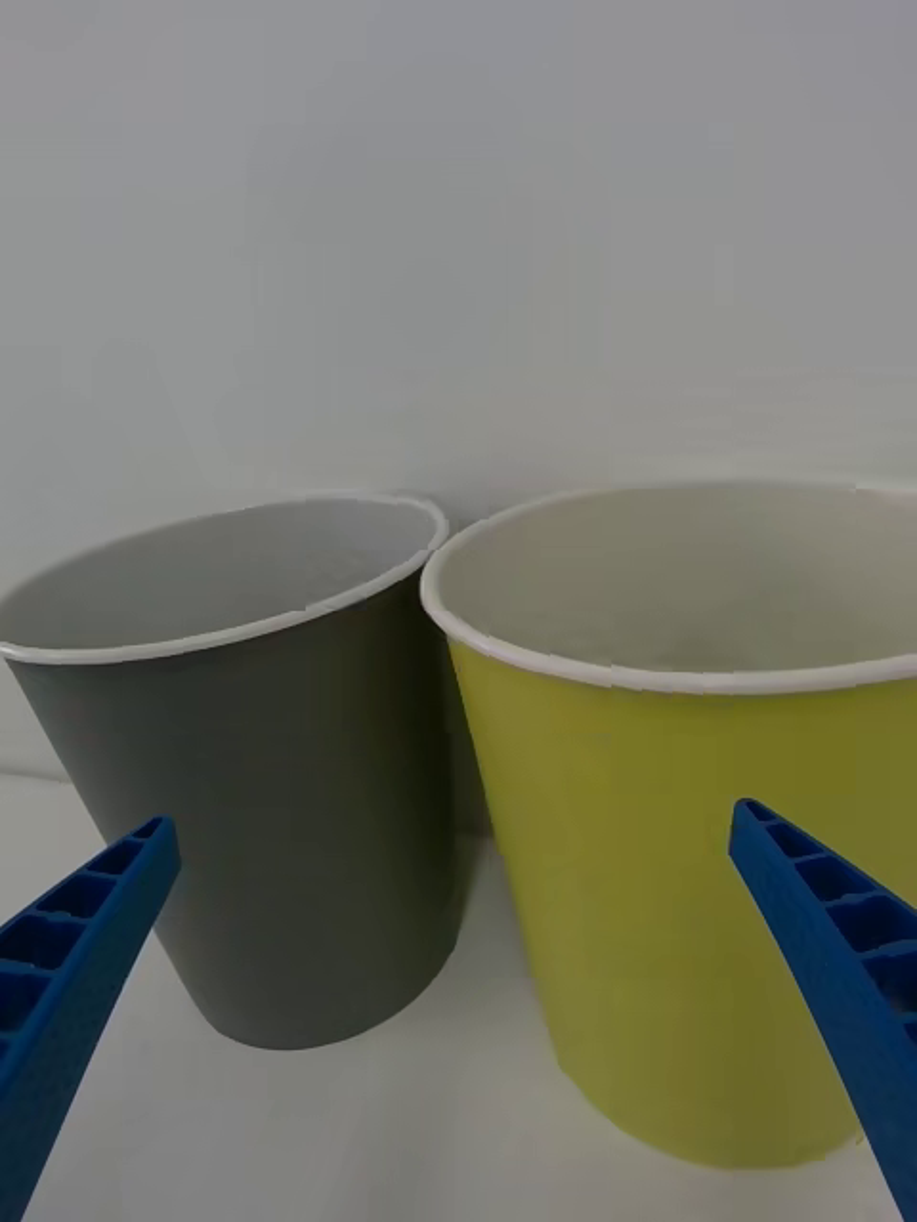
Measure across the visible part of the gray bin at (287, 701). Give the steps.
Real size ≈ 27.5 cm
Edges: (221, 515), (235, 1038)
Size in pixels = √((235 − 221)² + (1038 − 515)²) = 523 px
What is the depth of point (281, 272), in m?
0.390
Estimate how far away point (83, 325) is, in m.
0.441
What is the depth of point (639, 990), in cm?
25.5
